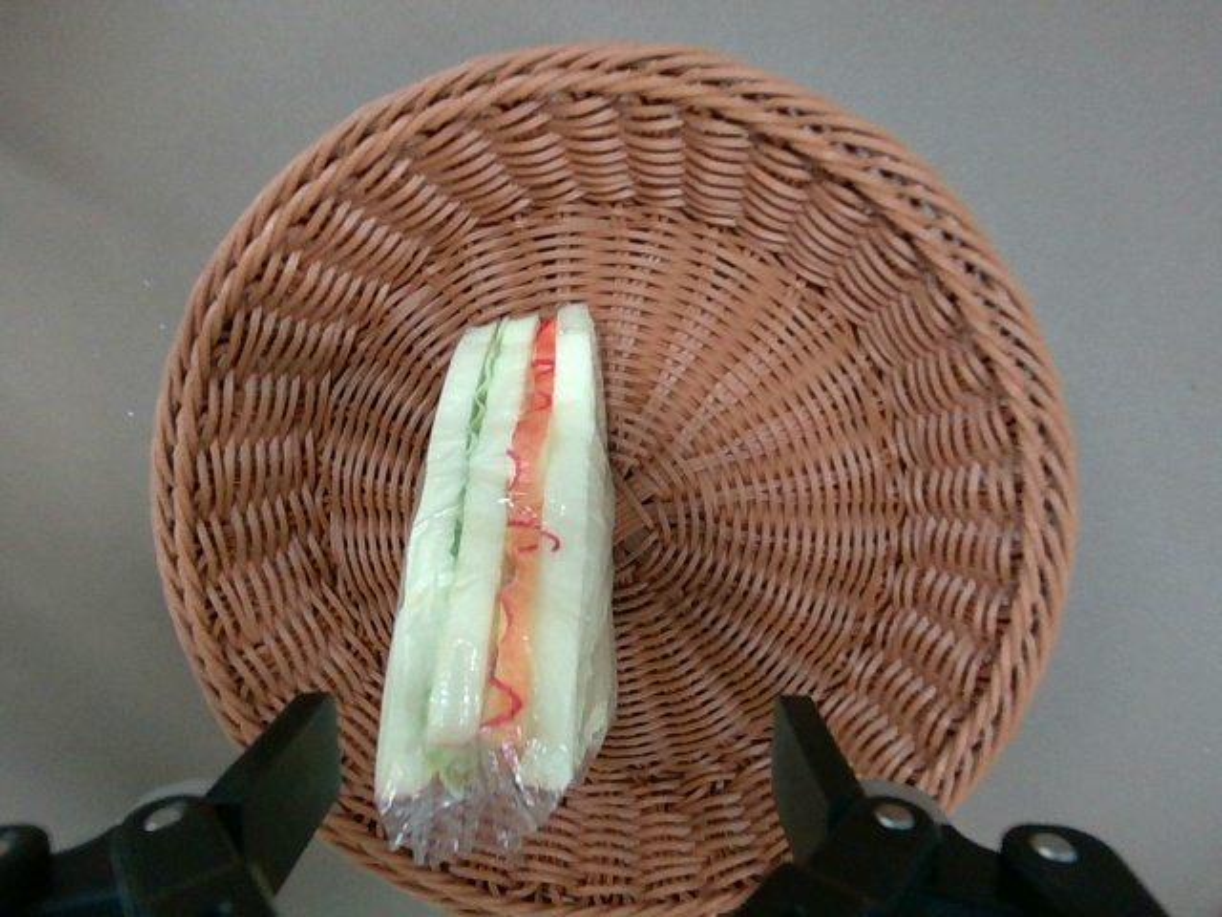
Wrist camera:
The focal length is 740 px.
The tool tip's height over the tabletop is 13.1 cm.
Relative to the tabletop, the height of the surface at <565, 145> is 3.6 cm.
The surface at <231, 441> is 4.0 cm above the tabletop.
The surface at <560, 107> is 5.0 cm above the tabletop.
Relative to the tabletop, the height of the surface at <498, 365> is 4.8 cm.
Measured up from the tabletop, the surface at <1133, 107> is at 0.0 cm.
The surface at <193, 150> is 0.0 cm above the tabletop.
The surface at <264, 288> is 4.9 cm above the tabletop.
